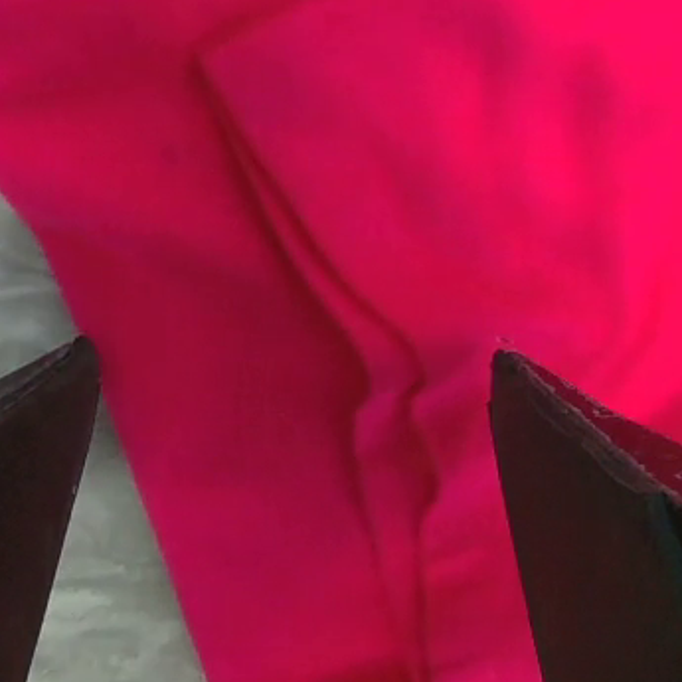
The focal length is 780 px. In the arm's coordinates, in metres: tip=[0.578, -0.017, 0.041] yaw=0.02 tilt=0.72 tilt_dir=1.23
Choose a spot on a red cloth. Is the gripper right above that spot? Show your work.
Red cloth: pixel (572, 80)
Spot straight below the gripper: (266, 331)
Gap right in the picture ≈ 0.068 m
Gap up in the picture ≈ 0.056 m
Picture right, in the arm's axes = (cos(yaw), sin(yaw)) = (cos(0.02), sin(0.02)) = (1.000, 0.020)
Picture up, in the arm's axes = (-sin(yaw), cos(yaw)) = (-0.020, 1.000)
Move = gap right × picture right + gap up × picture up = 0.068 × (1.000, 0.020) + 0.056 × (-0.020, 1.000) = (0.067, 0.057) m
New position = tip + move = (0.578, -0.017) + (0.067, 0.057) = (0.645, 0.040) m
Distance to move = √(0.067² + 0.057²) = 0.088 m
Lined up (within 0.02 m)? 0.088 ≥ 0.02, so no
